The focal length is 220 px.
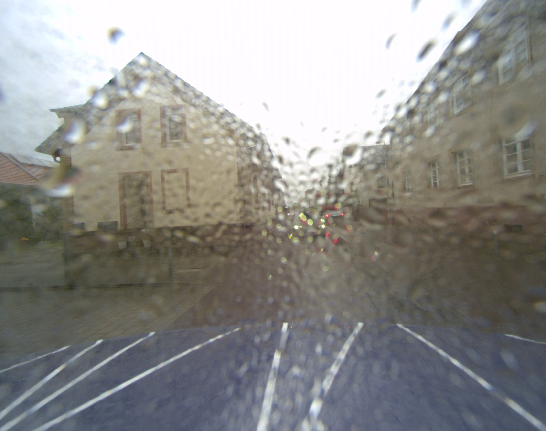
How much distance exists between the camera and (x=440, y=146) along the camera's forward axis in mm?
9596

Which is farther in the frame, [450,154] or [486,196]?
[450,154]

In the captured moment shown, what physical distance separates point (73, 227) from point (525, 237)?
17515 millimetres

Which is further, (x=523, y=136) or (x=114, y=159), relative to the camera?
(x=114, y=159)

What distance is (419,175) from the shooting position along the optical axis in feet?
38.0

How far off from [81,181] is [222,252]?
7.71m

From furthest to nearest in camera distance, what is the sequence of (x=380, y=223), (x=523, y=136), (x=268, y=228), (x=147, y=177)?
(x=380, y=223) → (x=268, y=228) → (x=147, y=177) → (x=523, y=136)

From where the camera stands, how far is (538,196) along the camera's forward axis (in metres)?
5.51

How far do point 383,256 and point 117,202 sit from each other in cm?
1184

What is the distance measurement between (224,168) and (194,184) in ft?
5.24

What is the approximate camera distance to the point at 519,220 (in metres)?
6.04

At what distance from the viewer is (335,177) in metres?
33.6

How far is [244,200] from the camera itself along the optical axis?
33.9 feet

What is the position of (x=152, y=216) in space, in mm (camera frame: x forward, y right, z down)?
(10884, -5675, 29)

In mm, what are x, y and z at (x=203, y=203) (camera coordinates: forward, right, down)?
(10620, -3228, -579)

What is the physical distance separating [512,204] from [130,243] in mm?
15090

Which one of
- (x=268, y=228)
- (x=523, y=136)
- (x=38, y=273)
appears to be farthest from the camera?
(x=268, y=228)

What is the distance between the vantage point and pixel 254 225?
429 inches

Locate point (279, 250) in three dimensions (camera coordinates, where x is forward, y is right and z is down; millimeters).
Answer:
(9575, 294, 1500)

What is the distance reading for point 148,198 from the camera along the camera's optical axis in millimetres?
12488

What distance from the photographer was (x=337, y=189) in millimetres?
34127

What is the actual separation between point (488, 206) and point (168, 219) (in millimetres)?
12824

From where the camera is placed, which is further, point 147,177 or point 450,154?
point 147,177
